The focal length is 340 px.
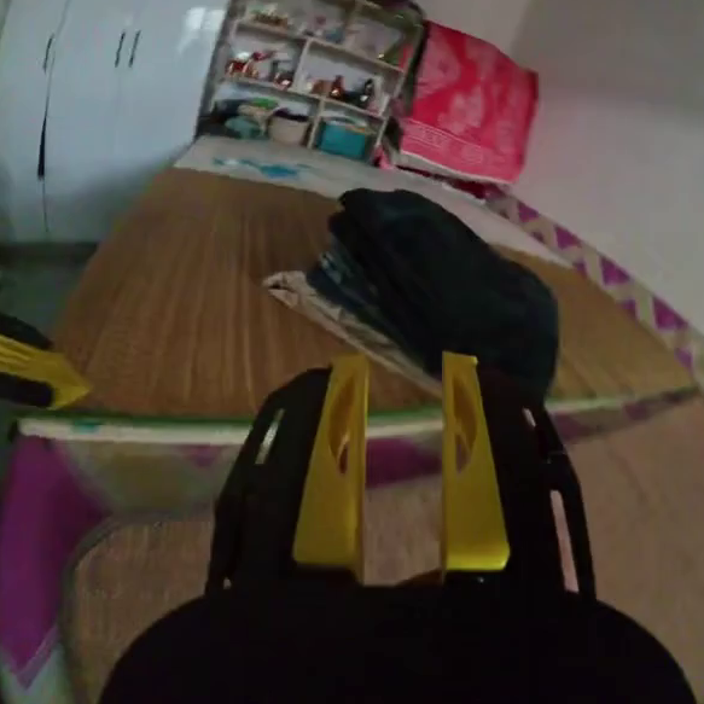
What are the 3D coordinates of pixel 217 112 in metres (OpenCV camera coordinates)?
(-0.947, -1.578, 1.880)

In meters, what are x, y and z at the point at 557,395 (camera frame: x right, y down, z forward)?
(0.457, 0.099, 0.671)

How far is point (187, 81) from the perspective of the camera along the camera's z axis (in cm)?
137.0

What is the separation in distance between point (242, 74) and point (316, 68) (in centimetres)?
55.2

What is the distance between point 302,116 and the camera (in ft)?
7.168

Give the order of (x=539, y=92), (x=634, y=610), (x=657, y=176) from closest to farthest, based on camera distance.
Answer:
(x=634, y=610) → (x=657, y=176) → (x=539, y=92)

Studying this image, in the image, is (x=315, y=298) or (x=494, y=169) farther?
(x=494, y=169)

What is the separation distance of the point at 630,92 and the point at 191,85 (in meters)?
2.666

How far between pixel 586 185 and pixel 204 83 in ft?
7.964

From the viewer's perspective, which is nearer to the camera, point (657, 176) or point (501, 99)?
point (657, 176)

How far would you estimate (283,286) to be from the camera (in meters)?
0.583

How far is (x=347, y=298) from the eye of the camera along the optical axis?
537 mm

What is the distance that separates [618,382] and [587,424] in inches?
14.30

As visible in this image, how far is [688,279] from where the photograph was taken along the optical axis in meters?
1.225

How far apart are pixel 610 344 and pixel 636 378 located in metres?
0.183

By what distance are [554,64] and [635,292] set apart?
195.2 centimetres

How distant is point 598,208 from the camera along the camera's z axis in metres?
1.708

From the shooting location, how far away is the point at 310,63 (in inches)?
77.10

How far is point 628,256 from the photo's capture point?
1555 millimetres

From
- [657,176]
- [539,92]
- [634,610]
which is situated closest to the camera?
[634,610]

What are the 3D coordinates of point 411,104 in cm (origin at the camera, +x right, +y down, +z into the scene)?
(36.7, -174.1, 200.6)

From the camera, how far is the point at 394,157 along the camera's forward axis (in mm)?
2198

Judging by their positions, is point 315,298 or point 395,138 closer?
point 315,298
